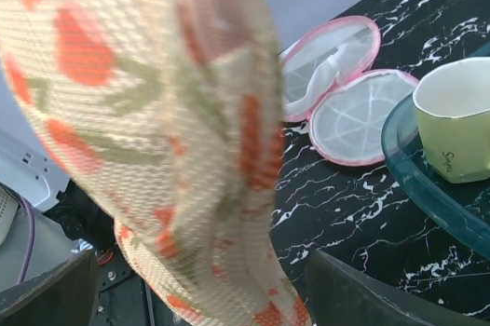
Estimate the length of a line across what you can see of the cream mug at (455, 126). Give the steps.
Real size ≈ 12.4 cm
Opposite edges: (455, 61), (455, 183)
Size in the image = 183 − 61 = 122 px
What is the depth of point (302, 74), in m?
0.559
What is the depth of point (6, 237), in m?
0.856
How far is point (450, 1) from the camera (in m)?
0.574
